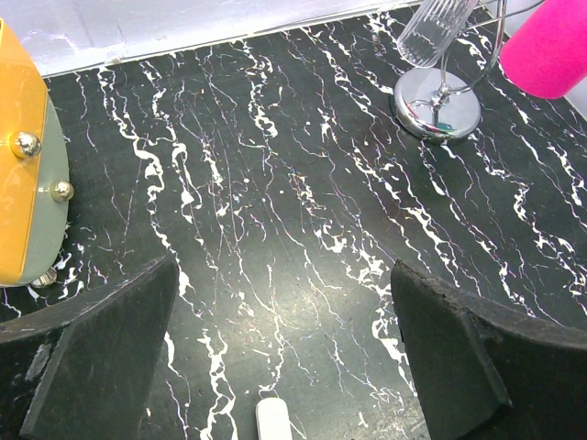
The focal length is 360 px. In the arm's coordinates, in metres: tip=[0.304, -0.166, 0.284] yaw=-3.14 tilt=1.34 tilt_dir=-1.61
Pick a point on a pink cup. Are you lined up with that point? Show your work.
Pink cup: at (543, 59)
Where the gripper would land, going straight down: (247, 350)
Gap right in the picture: about 0.249 m
Gap up in the picture: about 0.236 m
Picture right, in the arm's axes = (cos(yaw), sin(yaw)) = (cos(-3.14), sin(-3.14)) = (-1.000, -0.002)
Picture up, in the arm's axes = (-sin(yaw), cos(yaw)) = (0.002, -1.000)
Move = gap right * picture right + gap up * picture up = 0.249 * (-1.000, -0.002) + 0.236 * (0.002, -1.000) = (-0.249, -0.236) m
Target = tip + move = (0.304, -0.166) + (-0.249, -0.236) = (0.055, -0.402) m
Distance to move = sqrt((-0.249)^2 + (-0.236)^2) = 0.343 m
Lined up (within 0.02 m)? 0.343 >= 0.02, so no
